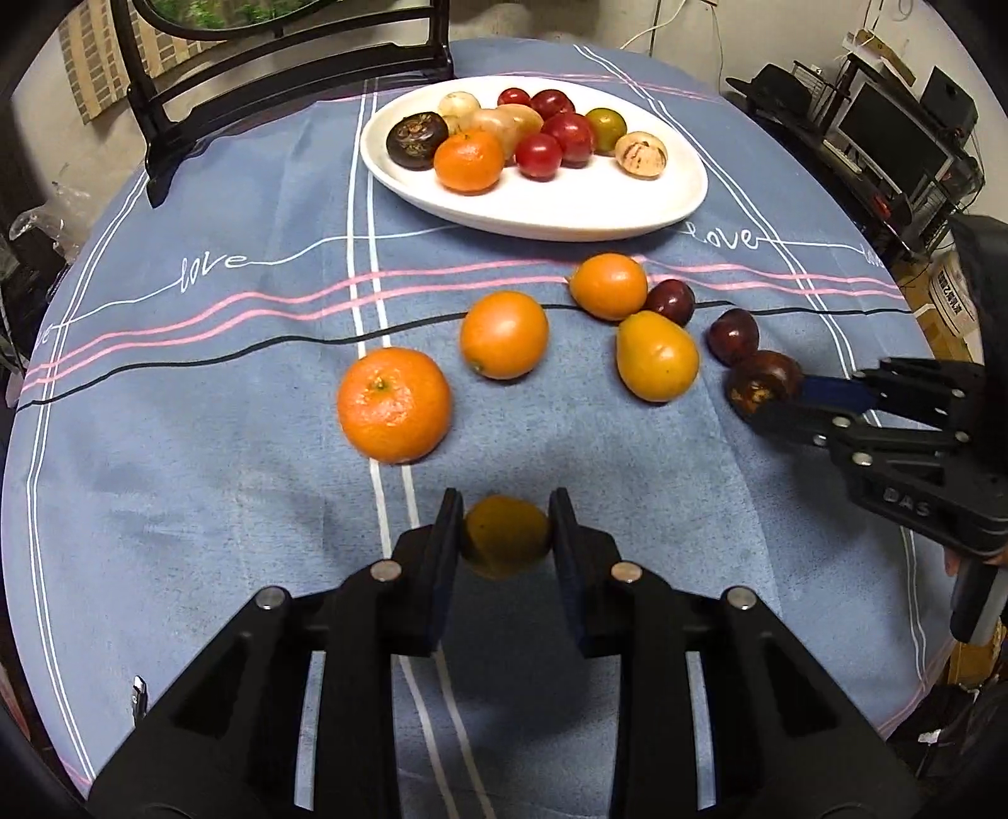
To get to the small orange fruit at [394, 399], must the plate at [593, 203] move right or left in the picture? Answer: left
To get the small orange fruit at [394, 399] onto the plate at [593, 203], is the required image direction down or up? Answer: up
Is the small orange fruit at [394, 399] more than 3 centimetres in width? Answer: yes
